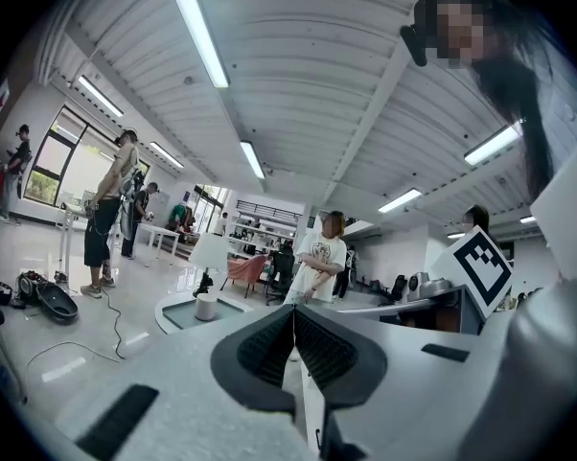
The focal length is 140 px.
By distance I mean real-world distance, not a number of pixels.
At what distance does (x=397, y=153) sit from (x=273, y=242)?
3.292 m

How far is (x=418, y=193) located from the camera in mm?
1889

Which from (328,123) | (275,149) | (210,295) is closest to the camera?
(210,295)

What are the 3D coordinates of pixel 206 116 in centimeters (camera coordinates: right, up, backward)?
(-142.3, 198.4, -195.9)

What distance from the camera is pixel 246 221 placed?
14.149 feet

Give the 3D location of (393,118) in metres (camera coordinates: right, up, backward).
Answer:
(1.289, 1.412, -1.298)

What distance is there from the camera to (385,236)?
486.8cm

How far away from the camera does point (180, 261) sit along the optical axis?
3.247m

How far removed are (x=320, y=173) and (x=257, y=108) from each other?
6.090ft

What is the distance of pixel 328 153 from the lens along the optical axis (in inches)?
94.48

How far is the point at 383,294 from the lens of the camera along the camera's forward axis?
3978 millimetres

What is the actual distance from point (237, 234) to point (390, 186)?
162.26 inches

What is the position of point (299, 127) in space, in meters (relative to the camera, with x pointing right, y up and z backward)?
(0.162, 1.589, -1.979)

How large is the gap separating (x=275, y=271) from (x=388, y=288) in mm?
4150

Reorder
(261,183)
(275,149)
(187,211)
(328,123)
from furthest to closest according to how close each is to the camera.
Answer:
(187,211) → (261,183) → (275,149) → (328,123)

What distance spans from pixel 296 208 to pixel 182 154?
3.656 m

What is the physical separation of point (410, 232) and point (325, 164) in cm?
369.1

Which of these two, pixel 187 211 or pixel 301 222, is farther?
pixel 187 211

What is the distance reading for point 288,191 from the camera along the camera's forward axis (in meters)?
4.432

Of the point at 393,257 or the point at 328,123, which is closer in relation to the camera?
the point at 328,123

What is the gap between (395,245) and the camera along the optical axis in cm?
435.2

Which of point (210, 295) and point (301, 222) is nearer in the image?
point (210, 295)

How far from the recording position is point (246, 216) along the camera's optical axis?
174.25 inches
